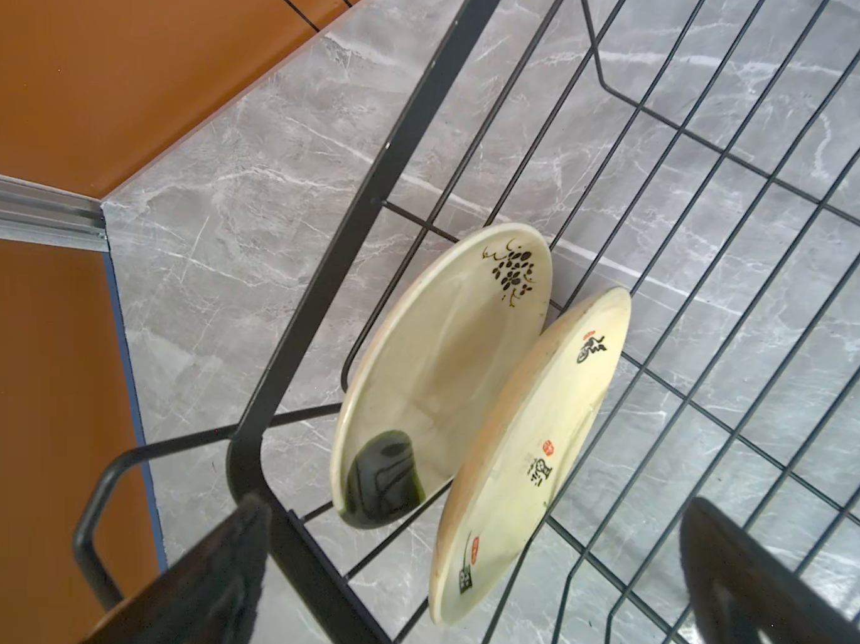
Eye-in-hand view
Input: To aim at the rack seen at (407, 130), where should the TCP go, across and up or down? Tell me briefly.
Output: Translate 2.2 cm left and 6.6 cm up.
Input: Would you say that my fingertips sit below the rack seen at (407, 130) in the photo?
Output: Yes.
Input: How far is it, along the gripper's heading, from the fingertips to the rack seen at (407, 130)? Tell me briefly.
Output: 9.4 cm forward.
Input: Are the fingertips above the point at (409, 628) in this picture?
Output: Yes.
